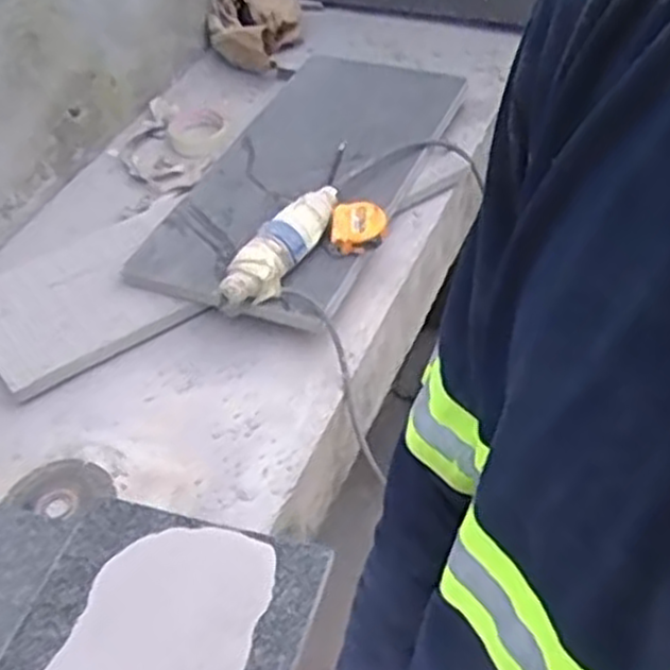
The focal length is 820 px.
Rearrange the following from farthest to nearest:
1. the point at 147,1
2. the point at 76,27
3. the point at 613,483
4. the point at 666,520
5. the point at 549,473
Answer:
the point at 147,1, the point at 76,27, the point at 549,473, the point at 613,483, the point at 666,520

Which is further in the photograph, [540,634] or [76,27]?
[76,27]

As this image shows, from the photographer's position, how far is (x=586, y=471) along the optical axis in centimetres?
23.4

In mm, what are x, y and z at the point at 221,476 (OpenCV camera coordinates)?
(-105, 131, 766)

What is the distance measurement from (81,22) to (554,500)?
3.287 ft

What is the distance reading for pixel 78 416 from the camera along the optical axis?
0.83 meters

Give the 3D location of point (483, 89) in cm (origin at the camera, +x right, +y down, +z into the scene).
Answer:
(22.0, -36.1, 121.5)

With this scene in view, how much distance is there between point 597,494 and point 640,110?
0.11 metres

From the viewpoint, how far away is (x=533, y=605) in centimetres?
27.2

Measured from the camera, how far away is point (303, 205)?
2.951ft

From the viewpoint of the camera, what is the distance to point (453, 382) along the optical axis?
382 mm

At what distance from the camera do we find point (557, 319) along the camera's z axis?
25.4 centimetres

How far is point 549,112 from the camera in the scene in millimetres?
277

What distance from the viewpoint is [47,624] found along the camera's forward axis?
0.64m

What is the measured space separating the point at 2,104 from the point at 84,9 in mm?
183

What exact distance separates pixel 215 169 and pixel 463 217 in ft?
1.14

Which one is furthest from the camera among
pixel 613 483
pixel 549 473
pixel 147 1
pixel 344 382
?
pixel 147 1

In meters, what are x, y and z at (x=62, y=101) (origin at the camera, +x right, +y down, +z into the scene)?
(-0.336, -0.288, 1.048)

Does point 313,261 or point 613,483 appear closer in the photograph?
point 613,483

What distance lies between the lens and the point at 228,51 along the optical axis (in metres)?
1.23

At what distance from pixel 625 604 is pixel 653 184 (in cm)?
11.5

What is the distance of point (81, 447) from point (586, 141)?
65.9 cm

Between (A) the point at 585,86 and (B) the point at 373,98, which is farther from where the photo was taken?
(B) the point at 373,98
